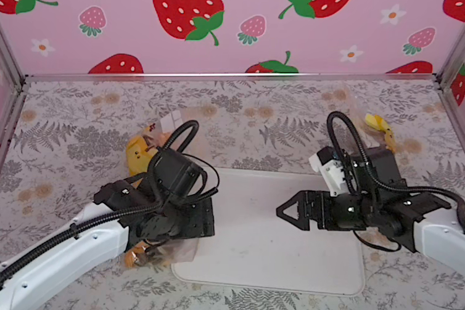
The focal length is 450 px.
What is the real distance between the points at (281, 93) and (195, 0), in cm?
33.7
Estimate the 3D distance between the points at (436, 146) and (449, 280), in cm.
33.8
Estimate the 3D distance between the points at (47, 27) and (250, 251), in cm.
74.2
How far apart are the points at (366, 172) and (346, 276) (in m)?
0.305
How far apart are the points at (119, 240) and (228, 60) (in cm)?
77.6
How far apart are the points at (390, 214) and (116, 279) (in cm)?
53.5
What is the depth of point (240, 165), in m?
1.066
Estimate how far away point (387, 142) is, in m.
1.027
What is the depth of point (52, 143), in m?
1.102
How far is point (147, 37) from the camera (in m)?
1.180
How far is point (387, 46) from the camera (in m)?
1.206
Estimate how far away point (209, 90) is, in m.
1.213
